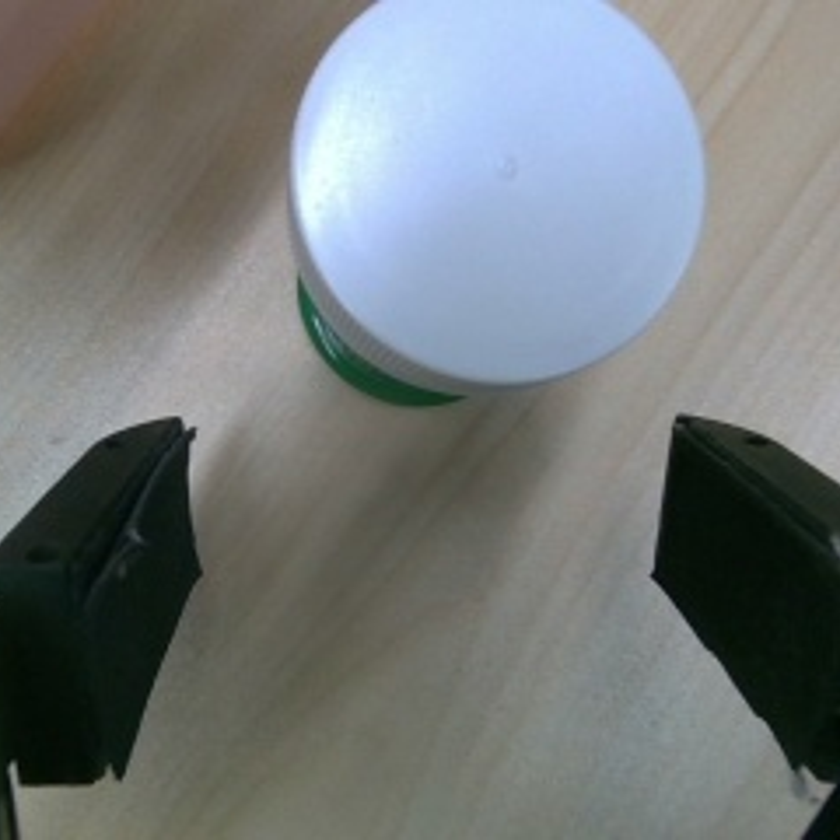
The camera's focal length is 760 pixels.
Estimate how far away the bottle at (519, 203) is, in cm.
7.2
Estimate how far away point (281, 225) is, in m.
0.123
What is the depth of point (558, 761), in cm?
12.6
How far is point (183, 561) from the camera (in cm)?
9.3
